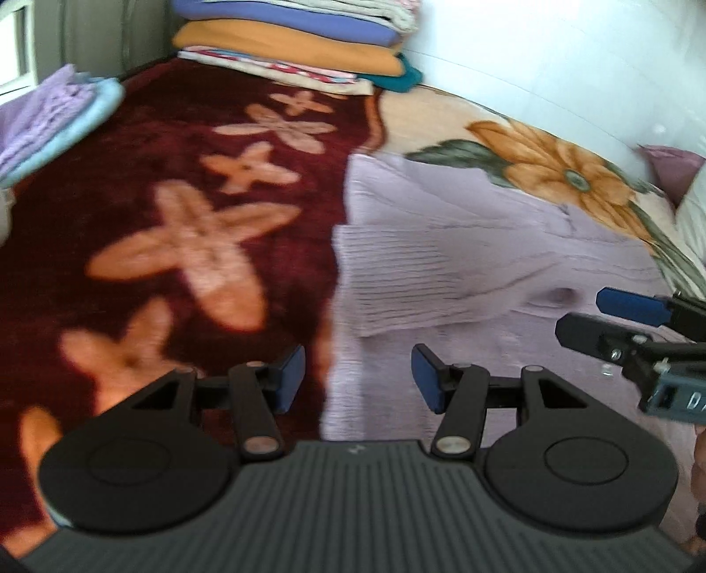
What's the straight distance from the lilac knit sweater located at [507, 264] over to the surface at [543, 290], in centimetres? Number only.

4.4

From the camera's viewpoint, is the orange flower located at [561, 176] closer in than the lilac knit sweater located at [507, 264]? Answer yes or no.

No

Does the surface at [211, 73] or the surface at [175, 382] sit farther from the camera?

surface at [211, 73]

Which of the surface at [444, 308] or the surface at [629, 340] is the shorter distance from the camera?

surface at [629, 340]

